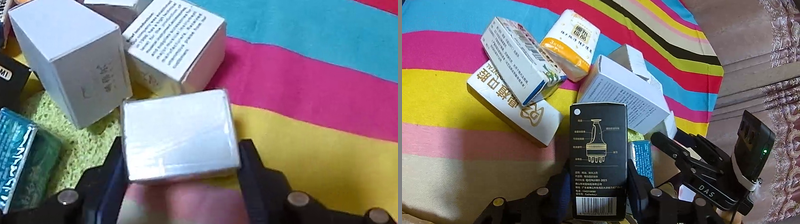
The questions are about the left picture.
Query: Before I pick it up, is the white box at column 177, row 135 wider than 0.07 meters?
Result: No
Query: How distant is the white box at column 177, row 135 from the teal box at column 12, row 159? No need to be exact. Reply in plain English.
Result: 0.08 meters
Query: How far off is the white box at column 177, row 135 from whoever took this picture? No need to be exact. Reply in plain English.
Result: The camera is 0.11 meters from the white box at column 177, row 135.
